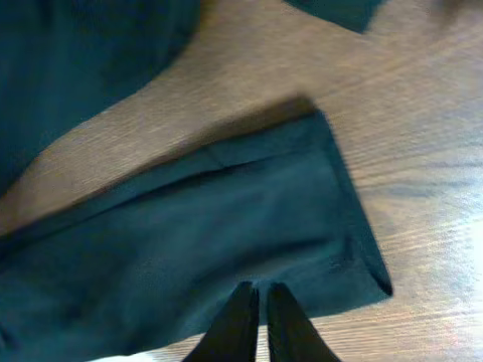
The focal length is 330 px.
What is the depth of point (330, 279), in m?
0.20
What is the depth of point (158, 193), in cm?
22.5
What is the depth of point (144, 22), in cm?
19.9
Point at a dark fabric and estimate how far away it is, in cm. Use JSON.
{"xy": [105, 283], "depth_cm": 26.6}
